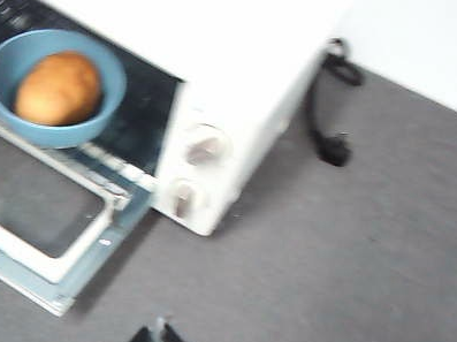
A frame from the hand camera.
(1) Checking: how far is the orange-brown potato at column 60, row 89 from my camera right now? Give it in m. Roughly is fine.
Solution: approx. 0.44 meters
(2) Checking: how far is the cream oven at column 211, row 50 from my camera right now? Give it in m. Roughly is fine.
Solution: approx. 0.40 meters
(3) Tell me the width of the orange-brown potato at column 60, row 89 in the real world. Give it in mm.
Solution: approx. 77 millimeters
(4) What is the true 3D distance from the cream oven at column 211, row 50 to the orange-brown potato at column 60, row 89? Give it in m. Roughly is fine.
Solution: approx. 0.13 meters
